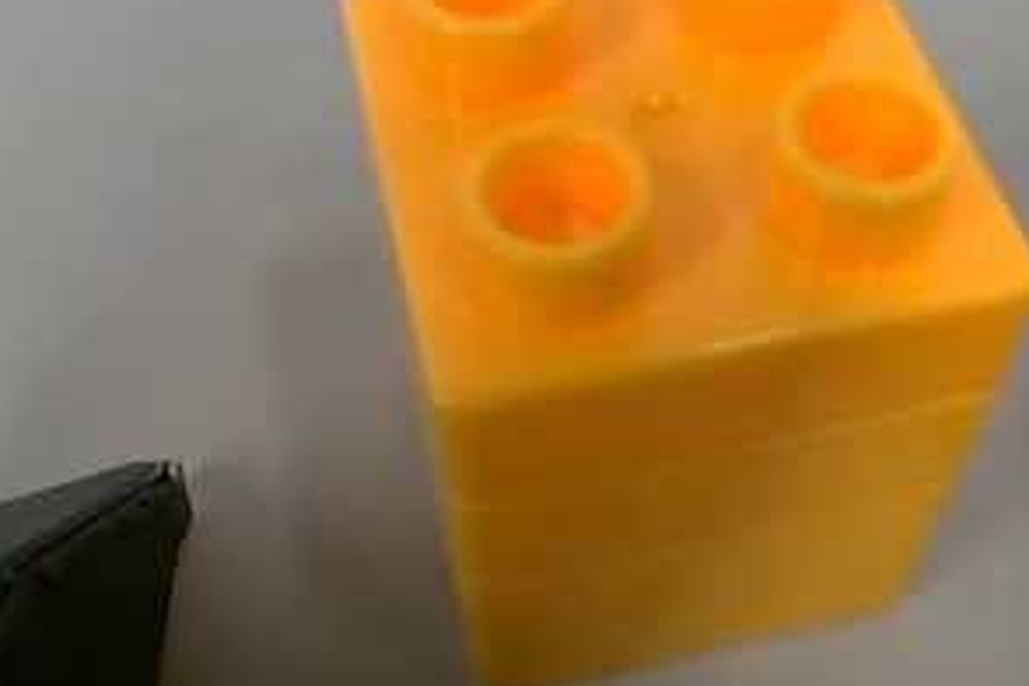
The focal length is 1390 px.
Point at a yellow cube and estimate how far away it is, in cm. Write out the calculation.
Pixel: (684, 271)
Edges: (415, 325), (1009, 207)
Apparent size = √((1009 - 415)² + (325 - 207)²) = 606 px
Real size ≈ 3.3 cm
Depth = focal length · real size / apparent size = 1390 · 3.3 / 606 = 7.6 cm
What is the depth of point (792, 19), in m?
0.081
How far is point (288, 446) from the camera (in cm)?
10.7
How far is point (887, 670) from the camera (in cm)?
9.7
